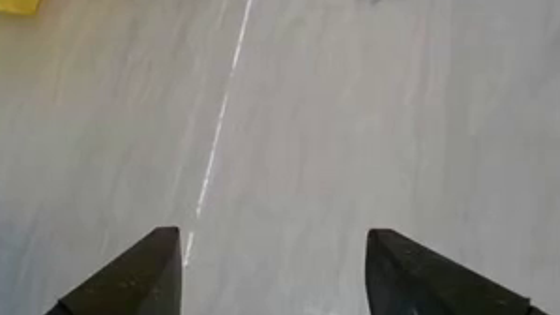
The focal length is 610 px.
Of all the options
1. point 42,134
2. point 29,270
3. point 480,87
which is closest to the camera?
point 29,270

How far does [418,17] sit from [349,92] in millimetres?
57

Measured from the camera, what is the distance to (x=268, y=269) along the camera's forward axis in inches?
9.87

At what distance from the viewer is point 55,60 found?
0.29 m

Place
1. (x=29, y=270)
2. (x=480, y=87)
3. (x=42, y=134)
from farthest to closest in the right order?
(x=480, y=87) → (x=42, y=134) → (x=29, y=270)

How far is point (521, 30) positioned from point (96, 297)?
0.28m

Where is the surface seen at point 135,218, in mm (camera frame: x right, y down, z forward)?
(-62, 26, 257)

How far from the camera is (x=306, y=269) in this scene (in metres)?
0.25

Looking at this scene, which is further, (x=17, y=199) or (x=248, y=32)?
(x=248, y=32)

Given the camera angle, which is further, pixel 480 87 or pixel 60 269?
pixel 480 87

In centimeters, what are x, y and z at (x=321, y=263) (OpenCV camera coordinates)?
(1.6, 4.3, 25.3)

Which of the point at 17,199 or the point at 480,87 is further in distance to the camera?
the point at 480,87

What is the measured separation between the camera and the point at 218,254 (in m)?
0.25

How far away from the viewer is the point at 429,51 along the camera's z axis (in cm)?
29.8

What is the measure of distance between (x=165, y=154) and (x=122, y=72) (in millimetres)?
50

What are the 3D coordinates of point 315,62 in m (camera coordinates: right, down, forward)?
(0.016, -0.045, 0.293)

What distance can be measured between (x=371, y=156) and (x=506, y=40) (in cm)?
9.3

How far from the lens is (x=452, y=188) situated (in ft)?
0.88

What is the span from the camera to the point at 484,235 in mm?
262

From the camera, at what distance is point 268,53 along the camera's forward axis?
0.964ft

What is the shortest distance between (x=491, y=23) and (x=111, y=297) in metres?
0.28

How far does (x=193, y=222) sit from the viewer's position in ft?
0.84
